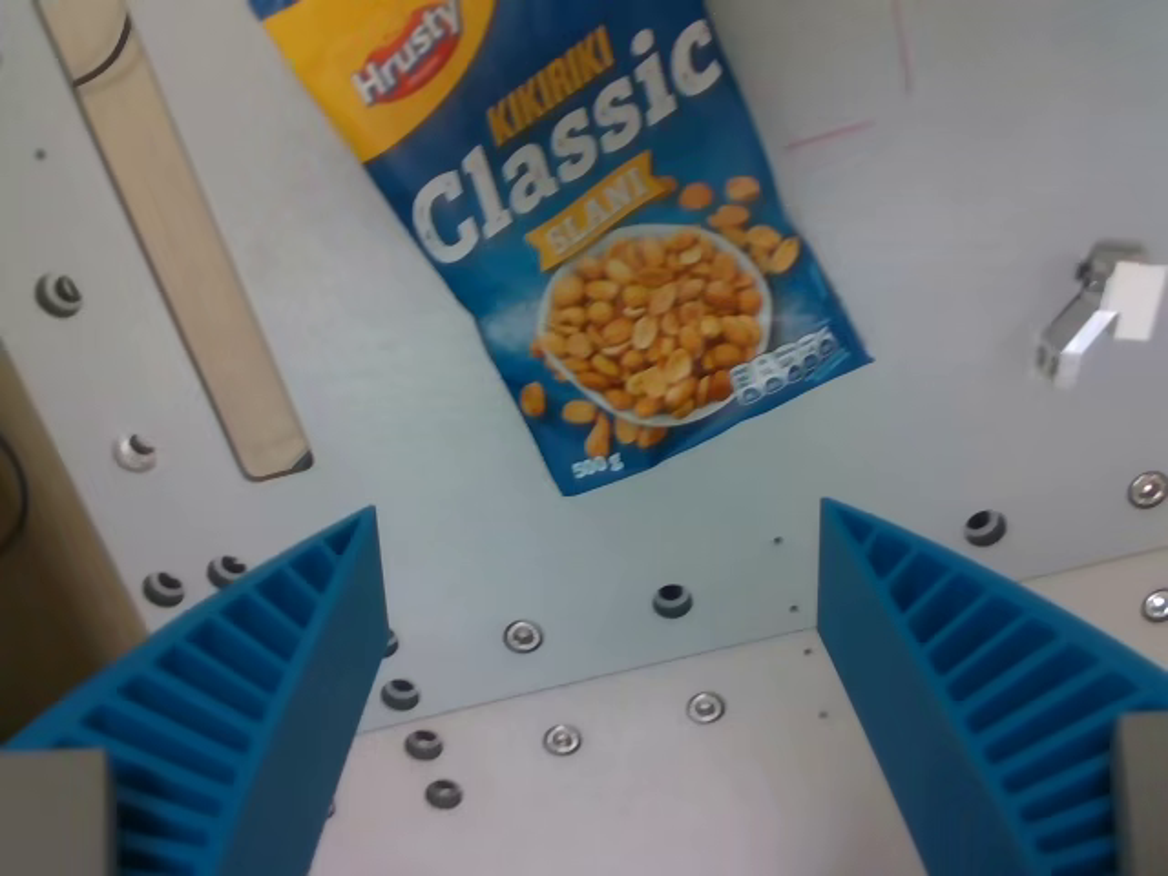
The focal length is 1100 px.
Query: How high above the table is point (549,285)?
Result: about 31 millimetres
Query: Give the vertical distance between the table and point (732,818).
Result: about 0 millimetres
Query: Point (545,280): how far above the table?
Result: about 31 millimetres
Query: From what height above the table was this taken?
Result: about 432 millimetres
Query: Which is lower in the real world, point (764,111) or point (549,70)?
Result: point (764,111)
